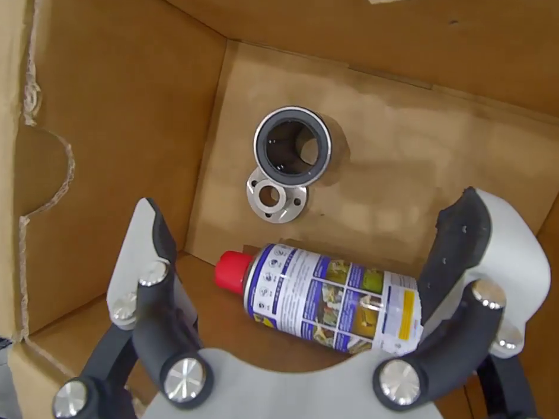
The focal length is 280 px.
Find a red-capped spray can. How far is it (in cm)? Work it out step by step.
Pixel: (327, 300)
Edges: (309, 340), (330, 257)
Apparent size = √((330 - 309)² + (340 - 257)²) = 86 px
Actual size ≈ 6.0 cm
Distance = focal length × actual size / apparent size = 280 × 6.0 / 86 = 19.5 cm
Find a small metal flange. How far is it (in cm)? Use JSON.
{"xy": [275, 194], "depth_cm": 25.2}
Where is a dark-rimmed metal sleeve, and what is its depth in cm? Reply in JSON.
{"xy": [293, 154], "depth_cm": 22.6}
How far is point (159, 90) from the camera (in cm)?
19.9
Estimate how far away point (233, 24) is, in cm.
19.2
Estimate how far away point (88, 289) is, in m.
0.196
